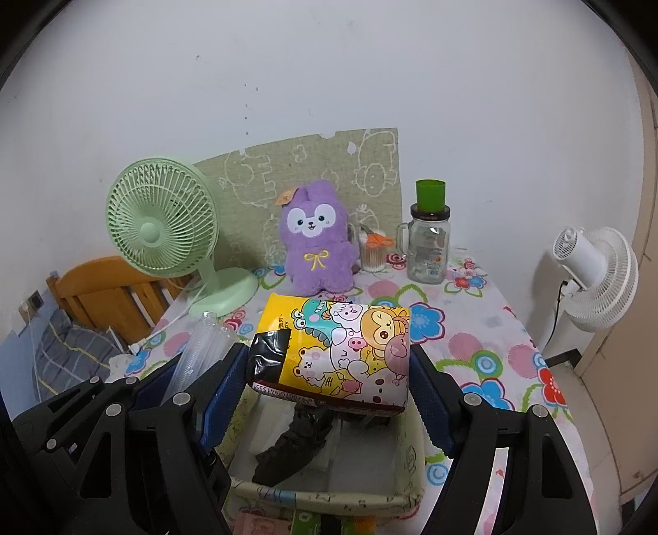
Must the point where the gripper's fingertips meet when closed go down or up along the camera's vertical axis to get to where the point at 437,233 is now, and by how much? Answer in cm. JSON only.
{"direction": "up", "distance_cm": 12.0}

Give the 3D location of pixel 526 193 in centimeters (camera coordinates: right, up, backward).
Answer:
(50.4, 22.3, -46.3)

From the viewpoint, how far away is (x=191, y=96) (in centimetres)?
38.5

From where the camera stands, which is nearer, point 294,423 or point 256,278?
point 294,423

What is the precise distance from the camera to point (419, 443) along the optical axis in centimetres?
14.3

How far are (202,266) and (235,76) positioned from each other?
413mm

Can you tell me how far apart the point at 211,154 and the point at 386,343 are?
553 millimetres

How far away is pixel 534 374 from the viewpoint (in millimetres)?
244

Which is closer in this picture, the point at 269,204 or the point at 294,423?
the point at 294,423

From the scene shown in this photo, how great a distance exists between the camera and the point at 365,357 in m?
0.104

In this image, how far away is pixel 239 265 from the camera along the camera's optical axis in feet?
2.032

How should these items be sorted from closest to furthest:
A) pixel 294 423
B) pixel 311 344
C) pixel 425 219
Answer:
1. pixel 311 344
2. pixel 294 423
3. pixel 425 219

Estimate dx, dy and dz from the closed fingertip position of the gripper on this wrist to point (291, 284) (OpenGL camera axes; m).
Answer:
(-0.076, 0.030, -0.402)

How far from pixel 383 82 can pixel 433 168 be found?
8.36 inches

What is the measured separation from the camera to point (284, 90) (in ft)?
1.293

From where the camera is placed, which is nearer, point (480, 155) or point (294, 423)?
point (294, 423)

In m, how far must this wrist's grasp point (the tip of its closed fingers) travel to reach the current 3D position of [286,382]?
0.033

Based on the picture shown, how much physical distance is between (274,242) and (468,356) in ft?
1.535

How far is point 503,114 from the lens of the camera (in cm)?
37.0

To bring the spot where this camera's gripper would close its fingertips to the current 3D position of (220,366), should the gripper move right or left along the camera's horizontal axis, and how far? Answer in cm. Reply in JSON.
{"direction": "left", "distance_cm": 4.5}

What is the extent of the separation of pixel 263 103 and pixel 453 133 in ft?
1.310

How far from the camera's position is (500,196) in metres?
0.480

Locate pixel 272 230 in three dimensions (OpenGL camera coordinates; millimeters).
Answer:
(-125, 118, -568)

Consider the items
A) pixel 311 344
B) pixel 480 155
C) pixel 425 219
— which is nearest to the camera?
pixel 311 344

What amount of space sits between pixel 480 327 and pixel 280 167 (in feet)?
1.584

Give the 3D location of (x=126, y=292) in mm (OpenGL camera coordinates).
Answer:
(-683, -37, -662)

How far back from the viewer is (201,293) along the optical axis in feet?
1.640
